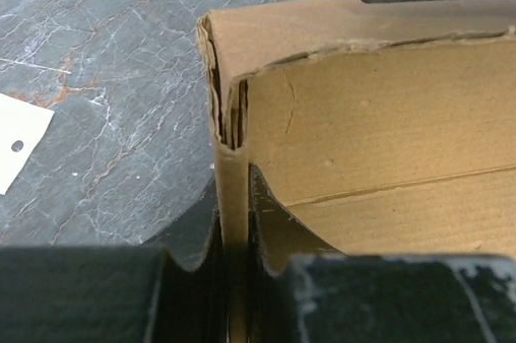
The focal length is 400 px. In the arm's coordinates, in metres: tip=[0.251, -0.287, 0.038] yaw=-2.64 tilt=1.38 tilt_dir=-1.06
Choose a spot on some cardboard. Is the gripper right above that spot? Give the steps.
Cardboard: at (402, 125)
Where the gripper would land: (238, 178)
Error right in the picture: about 0.070 m
Error up in the picture: about 0.029 m
Picture right, in the arm's axes = (cos(yaw), sin(yaw)) = (cos(-2.64), sin(-2.64)) = (-0.877, -0.481)
Picture up, in the arm's axes = (-sin(yaw), cos(yaw)) = (0.481, -0.877)
Move = error right * picture right + error up * picture up = 0.070 * (-0.877, -0.481) + 0.029 * (0.481, -0.877) = (-0.047, -0.059) m
Goal = tip + move = (0.251, -0.287) + (-0.047, -0.059) = (0.204, -0.346) m
Length of the move = sqrt((-0.047)^2 + (-0.059)^2) = 0.075 m
Lined up (within 0.02 m)? 0.075 >= 0.02, so no
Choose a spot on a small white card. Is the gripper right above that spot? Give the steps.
Small white card: at (7, 121)
Where the gripper would land: (238, 178)
Error right in the picture: about -0.115 m
Error up in the picture: about 0.040 m
Picture right, in the arm's axes = (cos(yaw), sin(yaw)) = (cos(-2.64), sin(-2.64)) = (-0.877, -0.481)
Picture up, in the arm's axes = (-sin(yaw), cos(yaw)) = (0.481, -0.877)
Move = error right * picture right + error up * picture up = -0.115 * (-0.877, -0.481) + 0.040 * (0.481, -0.877) = (0.120, 0.020) m
Goal = tip + move = (0.251, -0.287) + (0.120, 0.020) = (0.371, -0.267) m
Length of the move = sqrt(0.120^2 + 0.020^2) = 0.122 m
Lined up (within 0.02 m)? 0.122 >= 0.02, so no
